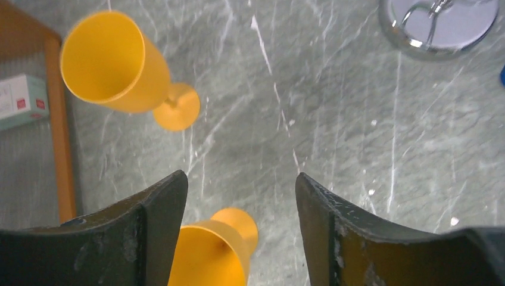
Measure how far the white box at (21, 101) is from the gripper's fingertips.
About 38.8 centimetres.
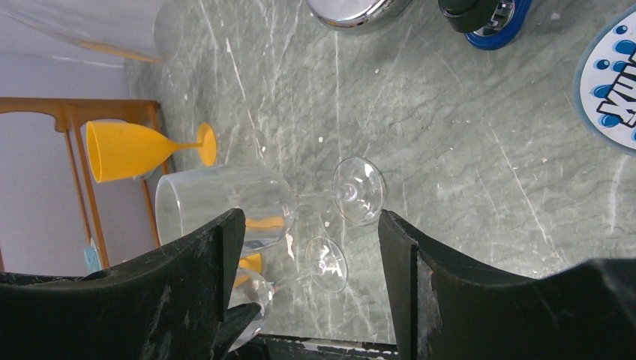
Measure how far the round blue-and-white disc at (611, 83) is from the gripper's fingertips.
About 13.6 centimetres.
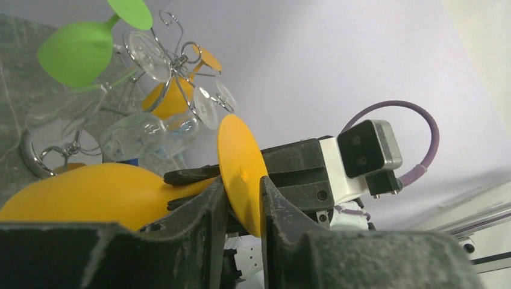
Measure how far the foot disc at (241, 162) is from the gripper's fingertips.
About 0.8 centimetres.
